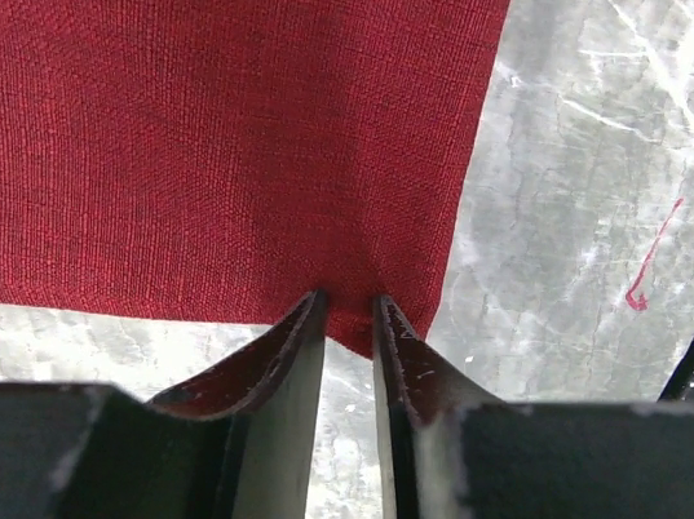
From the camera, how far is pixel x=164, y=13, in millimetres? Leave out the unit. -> 113
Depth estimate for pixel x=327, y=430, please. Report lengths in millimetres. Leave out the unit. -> 183
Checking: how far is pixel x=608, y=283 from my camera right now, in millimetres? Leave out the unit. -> 161
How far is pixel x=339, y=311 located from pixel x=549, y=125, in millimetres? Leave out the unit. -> 80
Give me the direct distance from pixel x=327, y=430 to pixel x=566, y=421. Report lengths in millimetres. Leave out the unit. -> 160
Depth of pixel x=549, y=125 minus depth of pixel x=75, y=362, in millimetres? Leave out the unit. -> -27
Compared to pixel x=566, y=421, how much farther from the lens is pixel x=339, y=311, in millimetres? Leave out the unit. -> 122
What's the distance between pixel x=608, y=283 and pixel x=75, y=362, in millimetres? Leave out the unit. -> 171
